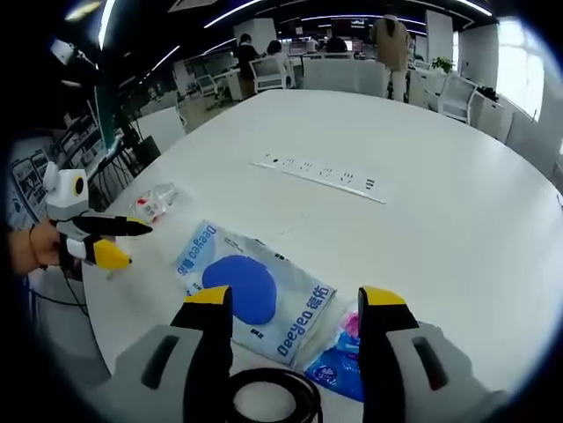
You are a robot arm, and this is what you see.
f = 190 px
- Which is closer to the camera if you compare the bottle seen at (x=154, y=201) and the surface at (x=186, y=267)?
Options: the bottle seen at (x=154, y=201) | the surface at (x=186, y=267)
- the surface at (x=186, y=267)
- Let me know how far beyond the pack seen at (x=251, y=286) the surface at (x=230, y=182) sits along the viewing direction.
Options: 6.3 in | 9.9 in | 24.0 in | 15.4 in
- 6.3 in
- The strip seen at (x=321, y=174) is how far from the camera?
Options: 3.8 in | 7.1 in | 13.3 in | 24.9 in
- 13.3 in
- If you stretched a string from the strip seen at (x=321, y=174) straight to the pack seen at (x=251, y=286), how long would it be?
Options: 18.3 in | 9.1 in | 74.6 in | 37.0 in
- 9.1 in
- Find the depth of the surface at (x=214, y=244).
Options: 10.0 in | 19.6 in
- 10.0 in
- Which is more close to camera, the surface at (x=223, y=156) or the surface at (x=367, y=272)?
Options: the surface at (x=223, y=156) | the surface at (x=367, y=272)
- the surface at (x=367, y=272)
